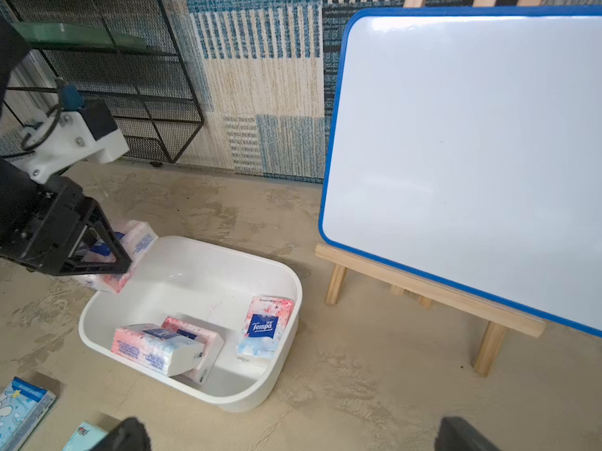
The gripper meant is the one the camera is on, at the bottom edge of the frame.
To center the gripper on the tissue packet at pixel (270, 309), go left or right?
Left.
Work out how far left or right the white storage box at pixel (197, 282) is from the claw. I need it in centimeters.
Left 14 centimeters.
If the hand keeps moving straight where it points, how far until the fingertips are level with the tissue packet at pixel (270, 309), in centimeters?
About 25 centimeters.
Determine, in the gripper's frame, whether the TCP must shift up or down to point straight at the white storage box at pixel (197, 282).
Down.
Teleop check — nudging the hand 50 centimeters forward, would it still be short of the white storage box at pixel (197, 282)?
No.
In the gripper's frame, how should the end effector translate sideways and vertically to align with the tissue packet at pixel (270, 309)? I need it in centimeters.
Left 3 centimeters, down 13 centimeters.
